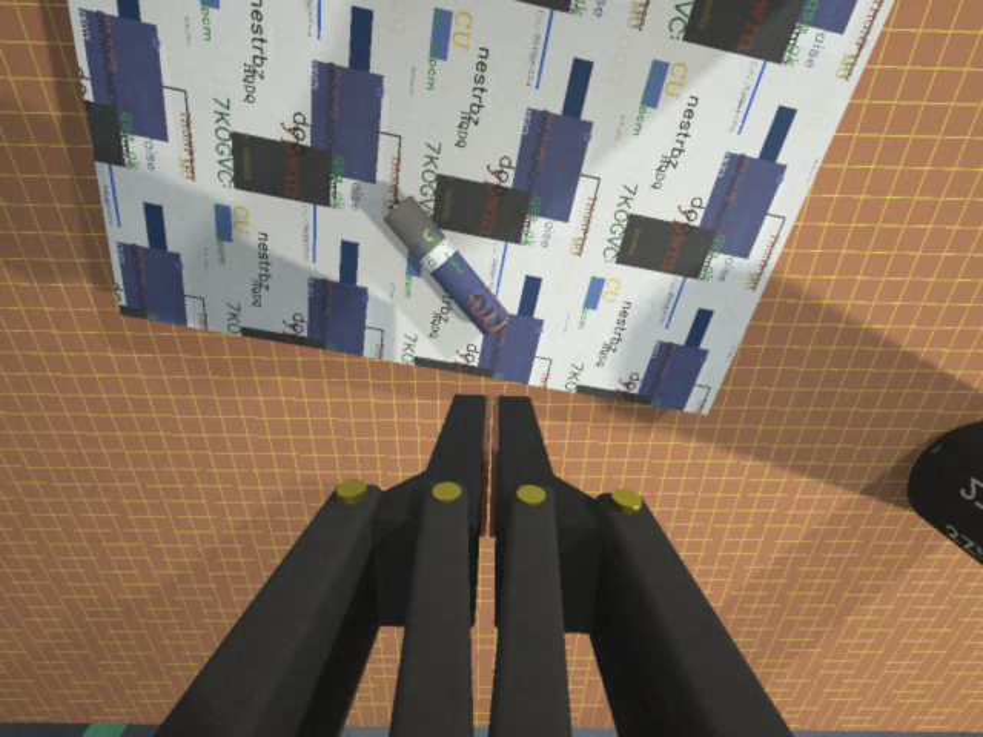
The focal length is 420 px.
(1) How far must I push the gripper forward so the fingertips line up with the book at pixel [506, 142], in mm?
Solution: ~29 mm
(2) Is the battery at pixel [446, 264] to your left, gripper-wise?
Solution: yes
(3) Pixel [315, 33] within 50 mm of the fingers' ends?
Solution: no
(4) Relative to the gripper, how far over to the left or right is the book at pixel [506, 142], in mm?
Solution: right: 4 mm
